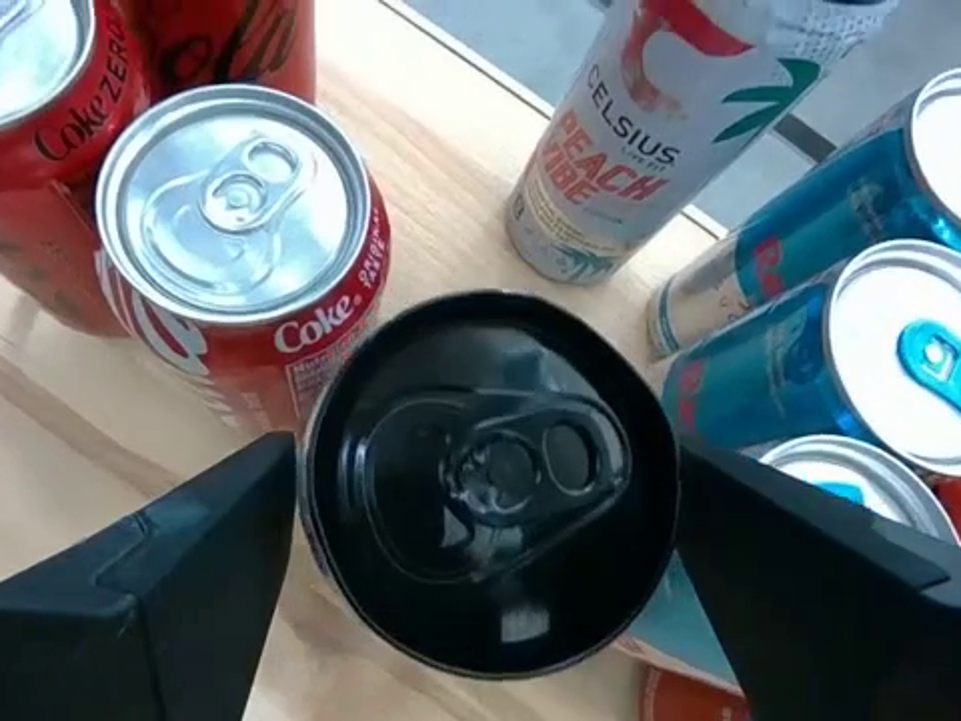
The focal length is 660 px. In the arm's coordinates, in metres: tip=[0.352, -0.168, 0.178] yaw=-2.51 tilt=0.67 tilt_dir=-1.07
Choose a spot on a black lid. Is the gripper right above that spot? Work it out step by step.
Black lid: at (487, 477)
Spot straight below the gripper: (497, 469)
Gap right in the picture ~ -0.005 m
Gap up in the picture ~ -0.003 m
Picture right, in the arm's axes = (cos(yaw), sin(yaw)) = (cos(-2.51), sin(-2.51)) = (-0.807, -0.590)
Picture up, in the arm's axes = (-sin(yaw), cos(yaw)) = (0.590, -0.807)
Move = gap right * picture right + gap up * picture up = -0.005 * (-0.807, -0.590) + (-0.003) * (0.590, -0.807) = (0.002, 0.005) m
New position = tip + move = (0.352, -0.168) + (0.002, 0.005) = (0.354, -0.163) m
Length of the move = sqrt(0.002**2 + 0.005**2) = 0.005 m
Lined up (within 0.02 m)? 0.005 < 0.02, so yes
